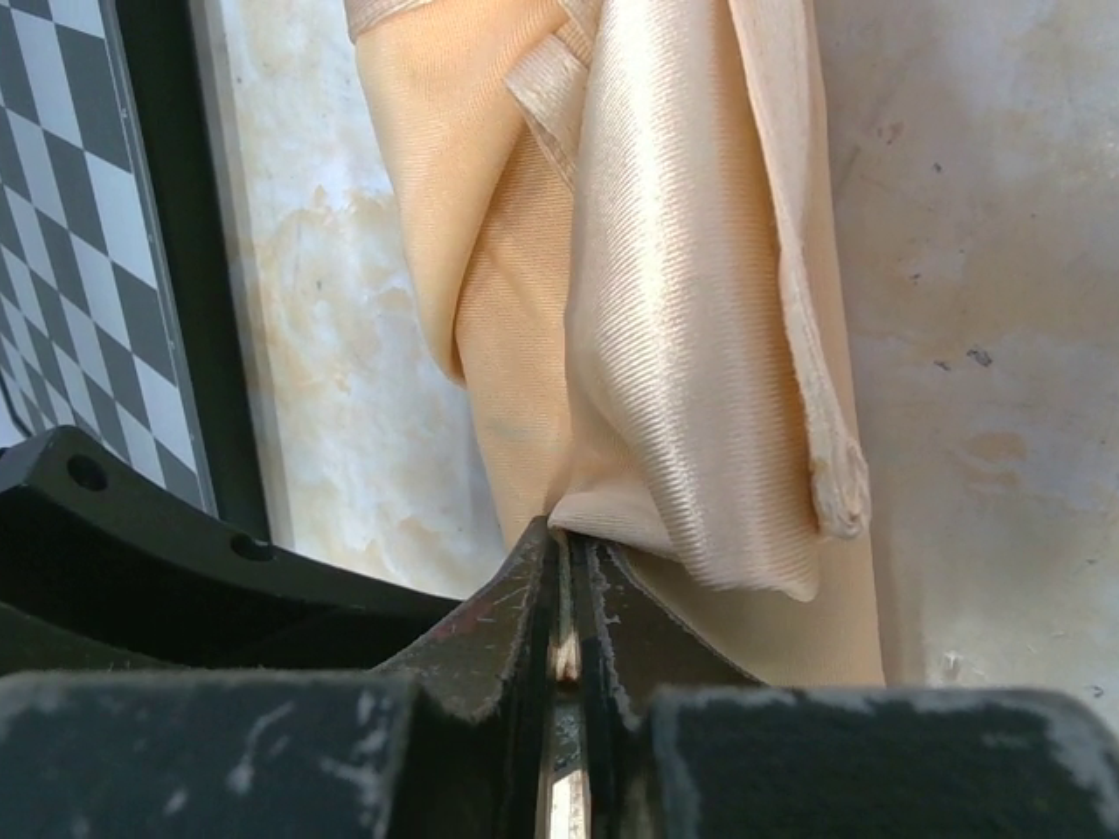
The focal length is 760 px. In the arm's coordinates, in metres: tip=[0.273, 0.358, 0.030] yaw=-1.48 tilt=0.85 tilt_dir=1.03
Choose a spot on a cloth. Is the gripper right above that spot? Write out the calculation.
Cloth: at (602, 126)
Going straight down, the gripper lands at: (616, 503)
Error right in the image ≈ 0.015 m
Error up in the image ≈ 0.074 m
Image right, in the arm's axes = (cos(yaw), sin(yaw)) = (cos(-1.48), sin(-1.48)) = (0.091, -0.996)
Image up, in the arm's axes = (-sin(yaw), cos(yaw)) = (0.996, 0.091)
Move = error right × image right + error up × image up = 0.015 × (0.091, -0.996) + 0.074 × (0.996, 0.091) = (0.075, -0.008) m
New position = tip + move = (0.273, 0.358) + (0.075, -0.008) = (0.348, 0.350) m
Length of the move = √(0.075² + (-0.008)²) = 0.075 m
Lined up (within 0.02 m)? 0.075 ≥ 0.02, so no
